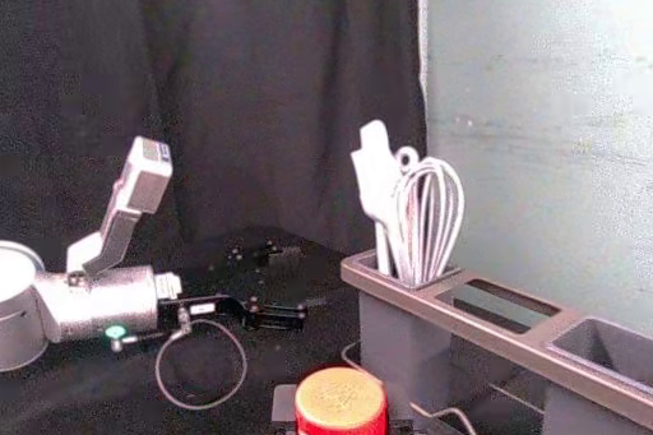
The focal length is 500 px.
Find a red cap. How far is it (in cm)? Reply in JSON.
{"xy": [342, 425], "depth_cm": 13.0}
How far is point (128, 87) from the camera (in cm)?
78.0
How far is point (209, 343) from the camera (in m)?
0.58
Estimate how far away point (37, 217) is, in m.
0.79
